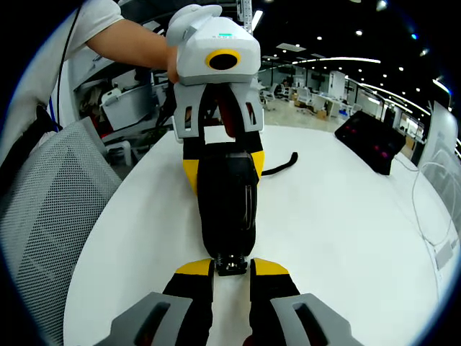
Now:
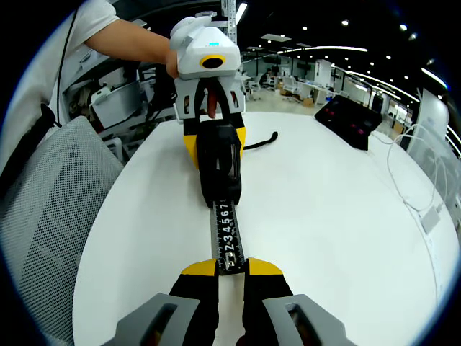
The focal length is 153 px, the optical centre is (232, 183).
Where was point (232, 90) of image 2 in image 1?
[247, 101]
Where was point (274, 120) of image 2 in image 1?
[293, 137]
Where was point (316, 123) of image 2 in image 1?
[336, 142]
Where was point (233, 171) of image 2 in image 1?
[246, 219]
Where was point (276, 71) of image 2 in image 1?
[290, 82]
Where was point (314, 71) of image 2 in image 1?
[328, 82]
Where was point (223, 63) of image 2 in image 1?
[238, 62]
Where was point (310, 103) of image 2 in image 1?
[323, 115]
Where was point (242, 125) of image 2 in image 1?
[260, 149]
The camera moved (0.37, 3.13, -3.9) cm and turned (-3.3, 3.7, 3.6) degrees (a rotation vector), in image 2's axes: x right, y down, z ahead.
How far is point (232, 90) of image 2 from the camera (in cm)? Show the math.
In image 1: (247, 101)
Lens distortion: too large to triangulate
Estimated depth: about 18.7 cm
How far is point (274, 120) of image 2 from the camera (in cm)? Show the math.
In image 1: (293, 137)
Lens distortion: too large to triangulate
Estimated depth: about 41.0 cm
